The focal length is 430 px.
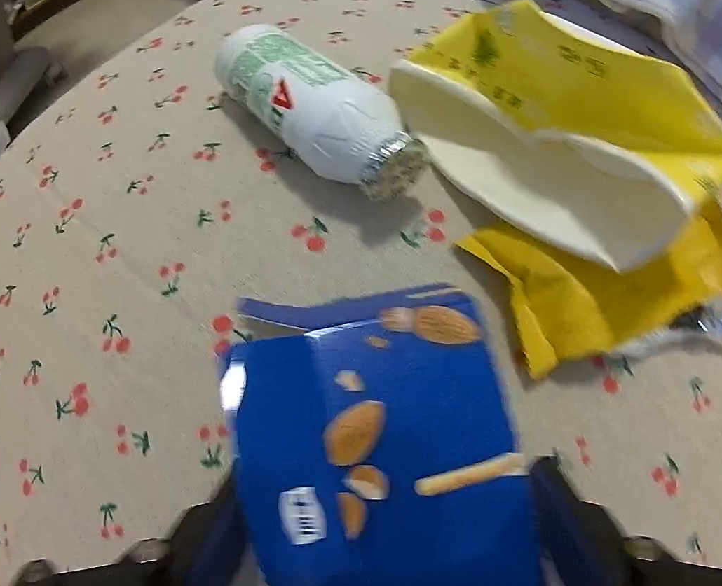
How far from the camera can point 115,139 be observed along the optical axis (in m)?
0.183

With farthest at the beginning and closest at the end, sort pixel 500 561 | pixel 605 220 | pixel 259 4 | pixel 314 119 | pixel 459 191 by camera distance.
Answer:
pixel 259 4
pixel 459 191
pixel 314 119
pixel 605 220
pixel 500 561

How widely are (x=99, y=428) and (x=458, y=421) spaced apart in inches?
4.65

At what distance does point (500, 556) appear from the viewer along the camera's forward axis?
0.271 feet

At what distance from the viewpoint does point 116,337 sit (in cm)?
13.8

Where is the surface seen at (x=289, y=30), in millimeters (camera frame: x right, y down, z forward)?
(-43, -152, 213)

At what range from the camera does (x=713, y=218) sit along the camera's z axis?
140 mm

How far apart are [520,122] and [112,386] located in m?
0.177

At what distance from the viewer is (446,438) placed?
9.1cm

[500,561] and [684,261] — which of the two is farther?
[684,261]

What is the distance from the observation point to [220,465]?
4.67 inches

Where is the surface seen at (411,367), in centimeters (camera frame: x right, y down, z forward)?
(1.1, 1.7, 9.7)

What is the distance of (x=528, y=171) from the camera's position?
14.4 centimetres

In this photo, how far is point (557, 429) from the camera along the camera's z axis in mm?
120

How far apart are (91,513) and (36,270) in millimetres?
108

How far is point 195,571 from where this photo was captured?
6.4cm

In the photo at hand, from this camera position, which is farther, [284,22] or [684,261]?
[284,22]

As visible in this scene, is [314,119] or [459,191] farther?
[459,191]

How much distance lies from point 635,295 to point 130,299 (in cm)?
17.4

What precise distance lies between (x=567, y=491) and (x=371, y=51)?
21.2 centimetres

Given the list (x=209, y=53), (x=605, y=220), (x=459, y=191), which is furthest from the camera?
(x=209, y=53)

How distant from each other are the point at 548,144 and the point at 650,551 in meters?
0.132

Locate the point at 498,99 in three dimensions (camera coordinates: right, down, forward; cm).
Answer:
(5.2, -7.9, 15.4)
